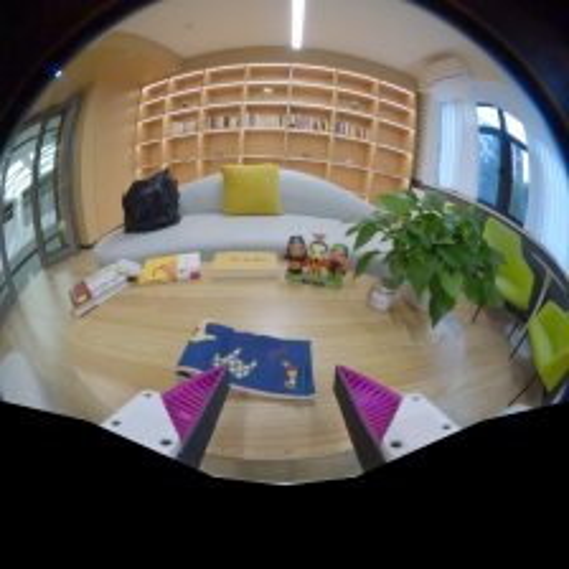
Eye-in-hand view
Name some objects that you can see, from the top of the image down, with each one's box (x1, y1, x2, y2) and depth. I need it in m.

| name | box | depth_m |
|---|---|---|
| wooden bookshelf | [135, 64, 417, 206] | 2.348 |
| yellow cushion | [221, 163, 282, 216] | 1.378 |
| black leather bag | [122, 168, 180, 234] | 1.019 |
| gray sofa | [94, 168, 389, 267] | 1.534 |
| green potted plant | [345, 188, 505, 328] | 0.387 |
| colorful cartoon figurine | [302, 234, 328, 287] | 0.628 |
| colorful cartoon figurine | [282, 236, 307, 282] | 0.636 |
| colorful cartoon figurine | [325, 244, 351, 290] | 0.623 |
| yellow book | [211, 251, 279, 277] | 0.675 |
| yellow book | [140, 251, 201, 284] | 0.643 |
| blue folded cloth | [175, 323, 315, 399] | 0.389 |
| colorful cartoon figurine | [282, 361, 297, 389] | 0.385 |

